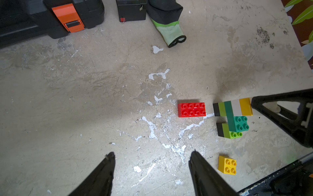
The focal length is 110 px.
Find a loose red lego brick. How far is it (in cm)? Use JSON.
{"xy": [191, 109], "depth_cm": 26.2}
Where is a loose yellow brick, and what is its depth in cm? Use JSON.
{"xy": [226, 165], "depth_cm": 25.6}
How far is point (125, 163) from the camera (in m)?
0.236
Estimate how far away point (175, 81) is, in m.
0.288
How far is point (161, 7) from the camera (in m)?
0.299
